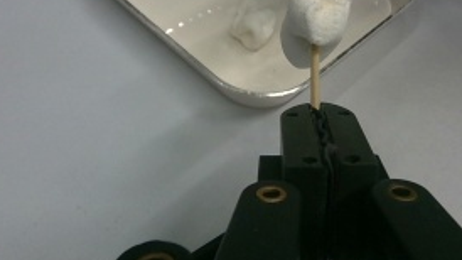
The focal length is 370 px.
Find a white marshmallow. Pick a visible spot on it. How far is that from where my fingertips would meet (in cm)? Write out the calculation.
Where the fingertips would meet: pixel (311, 147), depth ≈ 11.4 cm
White marshmallow: pixel (253, 22), depth ≈ 18.9 cm
Forward = object depth - fingertip depth = 18.9 - 11.4 = 7.5 cm
Right of the fingertips ≈ -2.3 cm
Down from the fingertips ≈ -5.9 cm
Distance = √(forward² + right² + down²) = √(7.5² + (-2.3)² + (-5.9)²) = 9.8 cm
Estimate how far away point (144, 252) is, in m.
0.061
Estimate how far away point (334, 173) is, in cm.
8.1
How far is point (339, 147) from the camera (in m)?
0.085
